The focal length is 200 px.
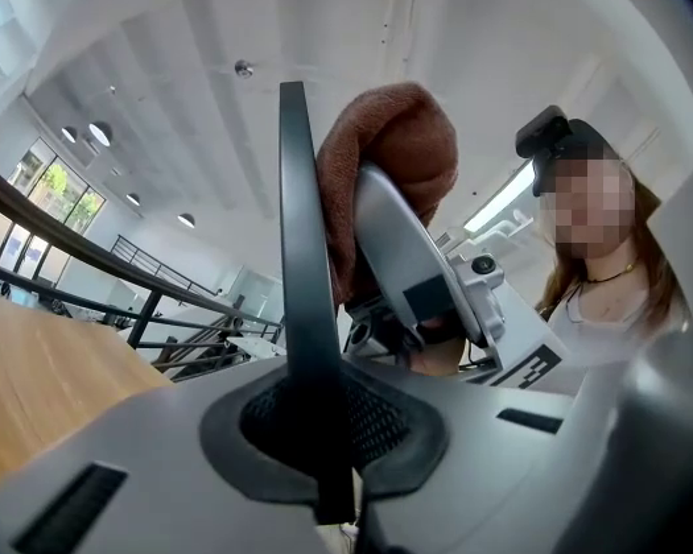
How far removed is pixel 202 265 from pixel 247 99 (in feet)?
16.84

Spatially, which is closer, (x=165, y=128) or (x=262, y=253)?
(x=165, y=128)

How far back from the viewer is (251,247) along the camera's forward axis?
235.81 inches

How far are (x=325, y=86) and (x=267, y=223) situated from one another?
427.4 cm

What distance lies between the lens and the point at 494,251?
251.5 centimetres

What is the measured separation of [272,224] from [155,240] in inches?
170.06

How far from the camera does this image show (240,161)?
11.377ft

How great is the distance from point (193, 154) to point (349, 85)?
4040mm

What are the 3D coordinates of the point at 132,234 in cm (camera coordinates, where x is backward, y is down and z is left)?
(-453.5, -134.2, 740.6)

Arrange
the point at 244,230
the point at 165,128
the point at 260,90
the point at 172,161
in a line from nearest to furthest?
the point at 260,90 < the point at 165,128 < the point at 172,161 < the point at 244,230

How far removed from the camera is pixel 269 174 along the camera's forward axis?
3.72m

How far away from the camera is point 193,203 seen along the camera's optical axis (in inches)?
203.28

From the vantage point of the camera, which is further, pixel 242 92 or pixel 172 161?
pixel 172 161

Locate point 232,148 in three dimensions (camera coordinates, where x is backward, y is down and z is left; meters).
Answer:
(-3.148, -2.614, 2.251)

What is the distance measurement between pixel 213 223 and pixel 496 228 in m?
7.09

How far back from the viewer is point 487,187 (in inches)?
91.90

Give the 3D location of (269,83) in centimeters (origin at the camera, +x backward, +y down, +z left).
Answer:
(-190.1, -268.7, 97.5)

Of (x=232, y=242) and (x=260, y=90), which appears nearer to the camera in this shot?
(x=260, y=90)

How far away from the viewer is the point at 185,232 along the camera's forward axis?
17.792ft

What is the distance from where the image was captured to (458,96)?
4.949ft

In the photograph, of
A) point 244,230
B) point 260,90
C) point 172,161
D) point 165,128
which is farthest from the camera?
point 244,230

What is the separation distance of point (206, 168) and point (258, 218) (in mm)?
2059

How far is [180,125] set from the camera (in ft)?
8.54
